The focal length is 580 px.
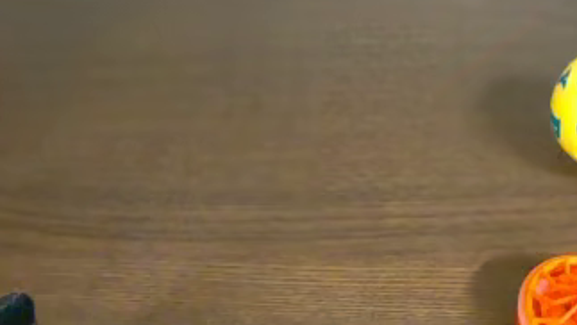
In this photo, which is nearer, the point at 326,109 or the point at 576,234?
the point at 576,234

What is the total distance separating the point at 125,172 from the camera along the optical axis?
0.34m

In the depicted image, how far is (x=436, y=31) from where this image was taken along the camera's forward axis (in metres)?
0.39

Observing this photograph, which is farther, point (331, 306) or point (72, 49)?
point (72, 49)

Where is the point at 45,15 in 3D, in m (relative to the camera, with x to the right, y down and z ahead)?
(-0.202, -0.124, 0.489)

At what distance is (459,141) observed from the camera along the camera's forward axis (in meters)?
0.32

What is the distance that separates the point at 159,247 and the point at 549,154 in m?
0.21

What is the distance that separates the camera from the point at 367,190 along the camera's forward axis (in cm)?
30.4

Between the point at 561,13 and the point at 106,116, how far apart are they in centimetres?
31.6

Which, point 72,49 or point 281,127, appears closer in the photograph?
point 281,127

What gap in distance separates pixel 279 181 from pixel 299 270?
5.9 centimetres

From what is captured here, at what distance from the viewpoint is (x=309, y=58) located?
1.284 ft

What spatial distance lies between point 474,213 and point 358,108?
10.1 centimetres

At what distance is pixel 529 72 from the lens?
1.143 feet

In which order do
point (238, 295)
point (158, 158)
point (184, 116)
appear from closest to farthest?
point (238, 295), point (158, 158), point (184, 116)

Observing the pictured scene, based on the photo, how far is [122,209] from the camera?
321 millimetres

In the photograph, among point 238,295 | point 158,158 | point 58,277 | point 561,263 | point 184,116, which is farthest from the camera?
point 184,116

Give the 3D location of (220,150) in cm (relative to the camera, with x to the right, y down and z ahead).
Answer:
(-3.9, -0.7, 34.2)

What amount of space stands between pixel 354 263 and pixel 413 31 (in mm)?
193

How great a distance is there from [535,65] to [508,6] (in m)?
0.07

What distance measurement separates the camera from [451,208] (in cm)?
28.7

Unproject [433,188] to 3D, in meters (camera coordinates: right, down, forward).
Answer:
(0.075, 0.013, 0.298)

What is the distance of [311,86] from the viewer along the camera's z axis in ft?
1.22
